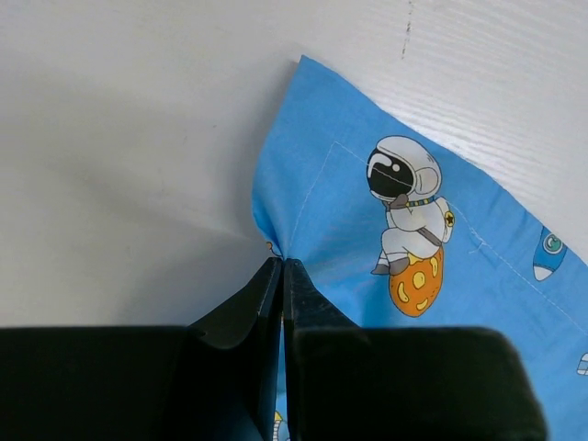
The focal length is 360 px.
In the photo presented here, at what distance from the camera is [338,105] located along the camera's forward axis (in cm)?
15.6

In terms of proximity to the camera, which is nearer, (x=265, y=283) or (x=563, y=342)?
(x=265, y=283)

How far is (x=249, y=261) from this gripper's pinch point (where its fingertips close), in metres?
0.031

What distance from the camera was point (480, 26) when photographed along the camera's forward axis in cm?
16.4

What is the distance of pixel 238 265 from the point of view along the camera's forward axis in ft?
0.573

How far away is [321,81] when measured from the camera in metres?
0.153

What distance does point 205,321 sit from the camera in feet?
0.275

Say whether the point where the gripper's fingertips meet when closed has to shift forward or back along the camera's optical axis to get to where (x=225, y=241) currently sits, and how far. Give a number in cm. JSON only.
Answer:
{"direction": "forward", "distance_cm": 2.3}

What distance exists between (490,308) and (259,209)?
12.7 cm

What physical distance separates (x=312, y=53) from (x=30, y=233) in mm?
153

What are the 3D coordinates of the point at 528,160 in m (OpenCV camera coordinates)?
(0.116, -0.033, 0.178)

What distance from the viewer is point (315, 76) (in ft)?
0.501

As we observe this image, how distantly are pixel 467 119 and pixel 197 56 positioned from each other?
12.8cm

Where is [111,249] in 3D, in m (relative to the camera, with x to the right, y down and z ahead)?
(-0.087, 0.011, 0.169)

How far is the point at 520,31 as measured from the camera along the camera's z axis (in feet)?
0.544

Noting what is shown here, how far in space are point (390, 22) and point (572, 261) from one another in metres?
0.152

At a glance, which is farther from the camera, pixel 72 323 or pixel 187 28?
pixel 72 323

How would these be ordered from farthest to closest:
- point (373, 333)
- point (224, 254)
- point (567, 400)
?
1. point (567, 400)
2. point (224, 254)
3. point (373, 333)

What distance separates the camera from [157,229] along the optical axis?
0.169 metres

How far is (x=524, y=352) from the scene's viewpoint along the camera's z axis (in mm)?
189

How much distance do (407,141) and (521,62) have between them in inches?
2.69

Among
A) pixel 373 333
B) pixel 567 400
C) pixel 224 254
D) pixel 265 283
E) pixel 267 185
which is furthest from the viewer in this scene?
pixel 567 400

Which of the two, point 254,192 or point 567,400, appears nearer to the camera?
point 254,192

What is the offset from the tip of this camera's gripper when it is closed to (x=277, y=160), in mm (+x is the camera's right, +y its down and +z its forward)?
(-2, -44, 3)

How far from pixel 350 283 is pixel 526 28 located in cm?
14.5

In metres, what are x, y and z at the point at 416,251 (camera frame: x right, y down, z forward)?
(0.056, 0.012, 0.169)

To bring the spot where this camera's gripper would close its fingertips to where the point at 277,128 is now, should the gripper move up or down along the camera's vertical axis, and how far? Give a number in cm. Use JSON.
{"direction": "up", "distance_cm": 5.7}
